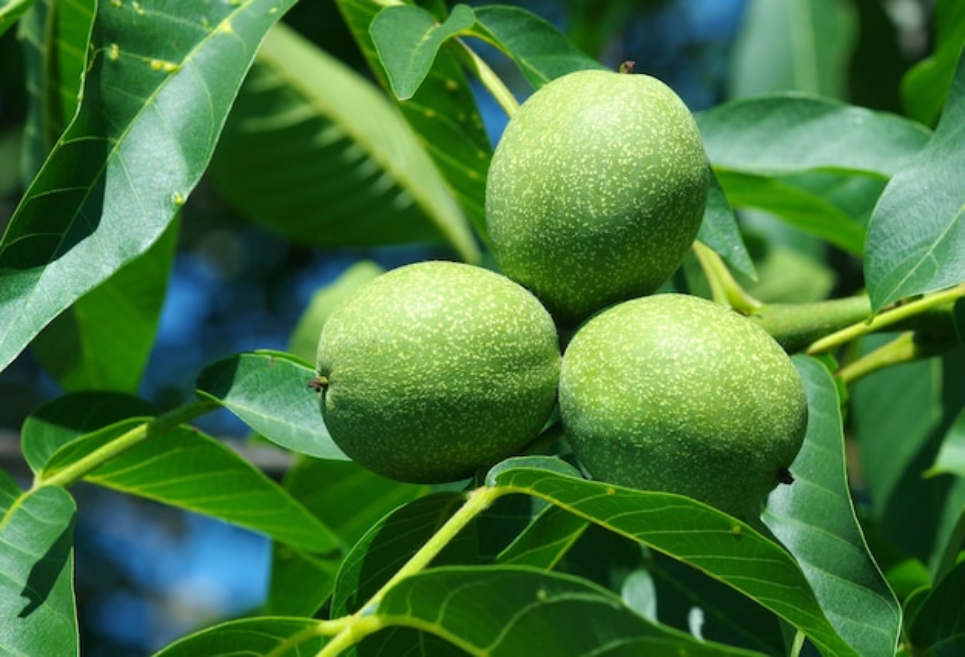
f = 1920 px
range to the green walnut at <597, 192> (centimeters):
35.6
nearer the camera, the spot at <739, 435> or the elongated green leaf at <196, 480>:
spot at <739, 435>
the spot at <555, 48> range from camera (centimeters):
41.1
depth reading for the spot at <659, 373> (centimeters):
33.6
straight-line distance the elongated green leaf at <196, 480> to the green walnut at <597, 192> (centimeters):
11.8
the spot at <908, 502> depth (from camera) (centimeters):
50.2
